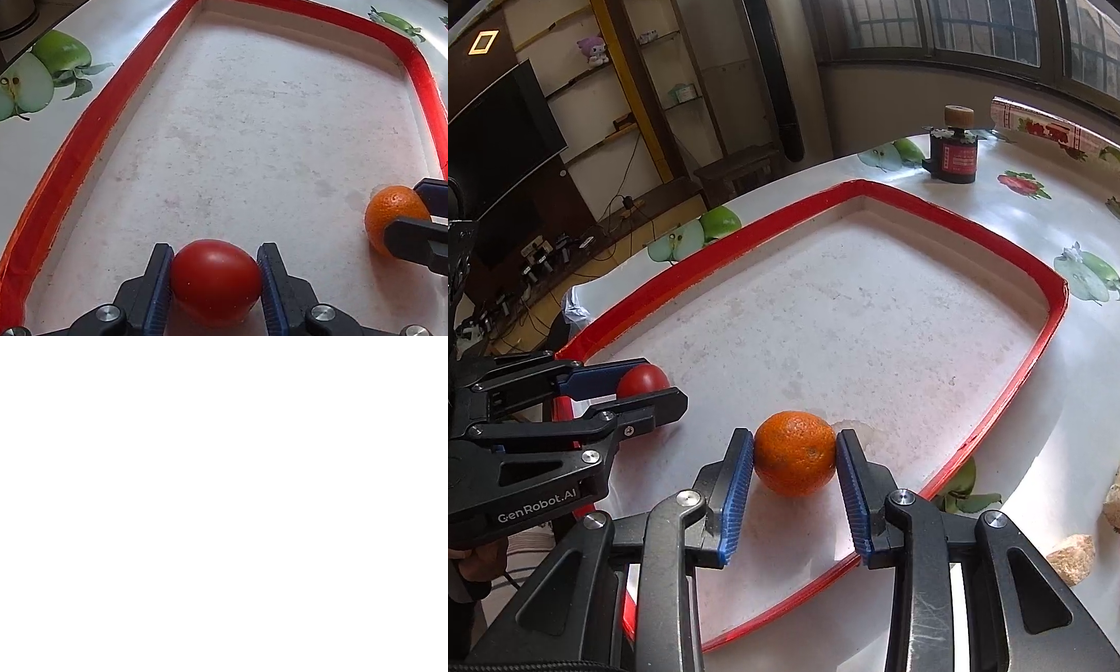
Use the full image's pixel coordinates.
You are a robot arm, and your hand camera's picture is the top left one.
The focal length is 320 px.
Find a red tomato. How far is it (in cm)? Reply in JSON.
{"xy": [216, 282], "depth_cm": 9.9}
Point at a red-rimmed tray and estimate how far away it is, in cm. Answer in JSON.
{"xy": [433, 100], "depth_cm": 19.4}
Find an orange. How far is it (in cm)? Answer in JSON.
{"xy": [393, 216], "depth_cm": 12.5}
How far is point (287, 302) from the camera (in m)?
0.084
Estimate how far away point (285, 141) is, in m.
0.182
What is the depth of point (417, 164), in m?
0.185
